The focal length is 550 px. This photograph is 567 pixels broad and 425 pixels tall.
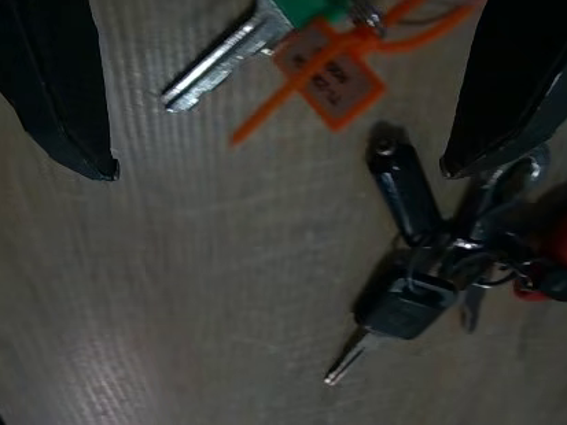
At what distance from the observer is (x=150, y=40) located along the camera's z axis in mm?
129

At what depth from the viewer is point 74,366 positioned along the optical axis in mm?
191

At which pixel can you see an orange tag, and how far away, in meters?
(323, 66), 0.135 meters

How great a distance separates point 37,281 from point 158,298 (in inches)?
1.58

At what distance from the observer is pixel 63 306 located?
0.171m

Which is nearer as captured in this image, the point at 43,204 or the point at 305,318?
the point at 43,204

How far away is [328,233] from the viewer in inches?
7.45

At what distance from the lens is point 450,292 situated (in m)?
0.213

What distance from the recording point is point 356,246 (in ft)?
0.649

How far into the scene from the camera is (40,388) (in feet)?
0.632

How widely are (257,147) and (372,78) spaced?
0.040m

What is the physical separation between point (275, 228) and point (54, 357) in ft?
0.299

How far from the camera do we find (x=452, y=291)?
21.4 centimetres

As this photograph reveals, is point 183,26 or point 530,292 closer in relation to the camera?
point 183,26

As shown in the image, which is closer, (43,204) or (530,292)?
(43,204)

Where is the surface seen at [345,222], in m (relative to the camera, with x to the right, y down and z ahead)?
(0.021, 0.004, 0.188)

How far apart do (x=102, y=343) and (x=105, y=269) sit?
1.44 inches

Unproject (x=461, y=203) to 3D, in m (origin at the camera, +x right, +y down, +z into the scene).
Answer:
(0.063, -0.003, 0.200)
